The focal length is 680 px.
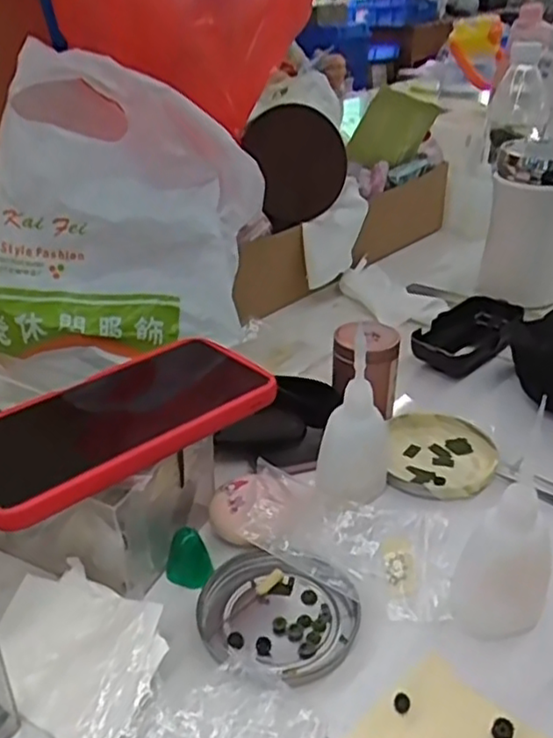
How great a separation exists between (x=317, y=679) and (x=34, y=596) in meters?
0.141

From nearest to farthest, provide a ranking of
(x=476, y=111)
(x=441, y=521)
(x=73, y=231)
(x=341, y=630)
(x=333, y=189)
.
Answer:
(x=341, y=630), (x=441, y=521), (x=73, y=231), (x=333, y=189), (x=476, y=111)

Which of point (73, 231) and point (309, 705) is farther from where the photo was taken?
point (73, 231)

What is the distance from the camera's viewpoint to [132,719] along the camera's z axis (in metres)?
0.280

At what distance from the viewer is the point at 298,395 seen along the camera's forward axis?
0.480 metres

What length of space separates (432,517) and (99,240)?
29.8cm

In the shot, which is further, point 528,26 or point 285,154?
point 528,26

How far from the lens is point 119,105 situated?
479 millimetres

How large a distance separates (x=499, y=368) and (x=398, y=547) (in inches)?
8.99

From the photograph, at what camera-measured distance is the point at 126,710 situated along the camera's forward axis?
281mm

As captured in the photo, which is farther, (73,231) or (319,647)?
(73,231)

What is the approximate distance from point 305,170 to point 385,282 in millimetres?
133

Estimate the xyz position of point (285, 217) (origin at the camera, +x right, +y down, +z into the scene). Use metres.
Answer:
(0.009, -0.149, 0.672)

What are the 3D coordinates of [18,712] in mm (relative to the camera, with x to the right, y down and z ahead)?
(-114, 151, 295)

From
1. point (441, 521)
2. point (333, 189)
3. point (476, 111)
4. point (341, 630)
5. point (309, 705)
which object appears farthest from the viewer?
point (476, 111)

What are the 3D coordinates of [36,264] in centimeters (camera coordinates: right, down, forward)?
(-17.3, -7.5, 48.8)

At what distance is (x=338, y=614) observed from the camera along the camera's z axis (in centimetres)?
34.2

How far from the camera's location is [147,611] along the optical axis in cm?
31.3

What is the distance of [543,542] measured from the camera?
1.003 ft

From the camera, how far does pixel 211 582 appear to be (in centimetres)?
35.6

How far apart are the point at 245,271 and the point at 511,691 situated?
0.409 meters

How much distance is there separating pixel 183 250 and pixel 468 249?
387 millimetres

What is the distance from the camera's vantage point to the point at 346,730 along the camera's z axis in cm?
29.1
